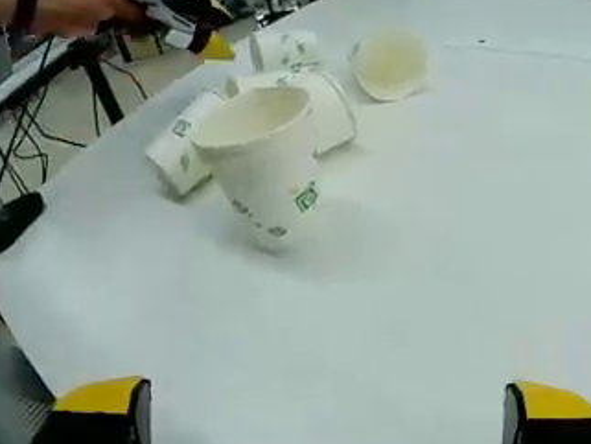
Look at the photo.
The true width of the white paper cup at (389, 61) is 7.7 centimeters.
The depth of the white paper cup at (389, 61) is 37.8 centimeters.
